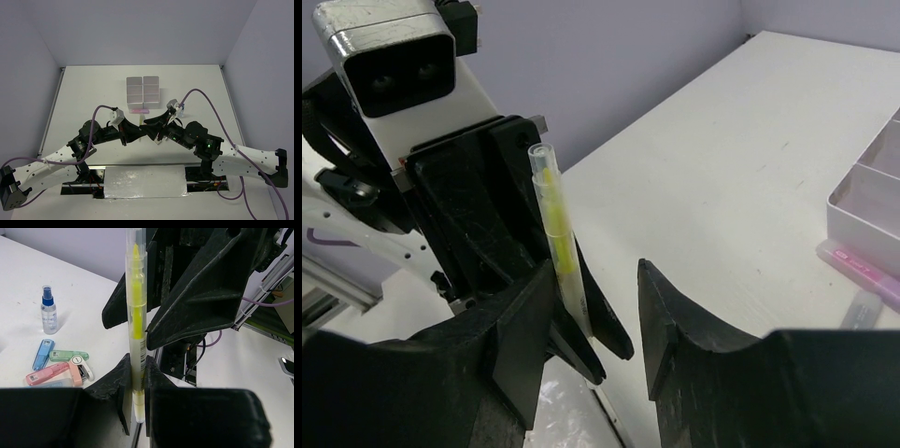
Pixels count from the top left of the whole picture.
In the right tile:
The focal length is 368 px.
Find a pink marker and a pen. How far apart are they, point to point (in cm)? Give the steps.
Pink marker: pixel (863, 270), depth ≈ 38.9 cm
Pen: pixel (556, 233), depth ≈ 13.4 cm
Offset in the image plane ≈ 29.6 cm
Depth offset = 38.9 − 13.4 = 25.5 cm
Total distance = √(offset in the image plane² + depth offset²) = √(29.6² + 25.5²) = 39.1 cm
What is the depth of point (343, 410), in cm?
3.9
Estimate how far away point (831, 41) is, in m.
0.691
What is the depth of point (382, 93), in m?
0.149
